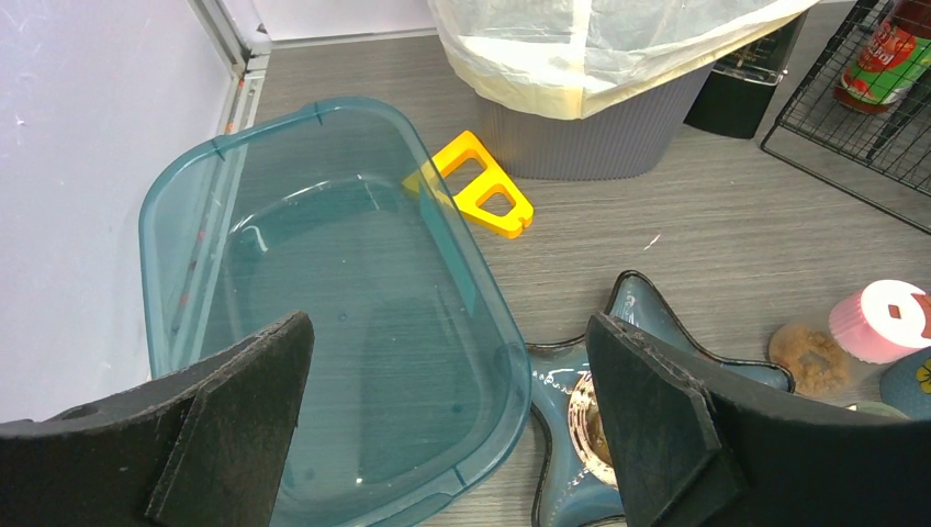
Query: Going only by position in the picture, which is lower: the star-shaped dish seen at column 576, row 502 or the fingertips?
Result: the star-shaped dish seen at column 576, row 502
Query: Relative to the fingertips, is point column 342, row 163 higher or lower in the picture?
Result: higher
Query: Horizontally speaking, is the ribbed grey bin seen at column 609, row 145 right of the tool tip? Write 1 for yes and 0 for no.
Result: 1
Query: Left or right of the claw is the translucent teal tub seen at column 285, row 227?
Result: left
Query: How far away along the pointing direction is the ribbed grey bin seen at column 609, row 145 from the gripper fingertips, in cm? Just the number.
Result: 28.3
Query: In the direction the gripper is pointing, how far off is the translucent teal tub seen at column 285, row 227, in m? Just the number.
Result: 0.262
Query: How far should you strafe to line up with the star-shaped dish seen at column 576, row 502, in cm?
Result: 8.2 to the right
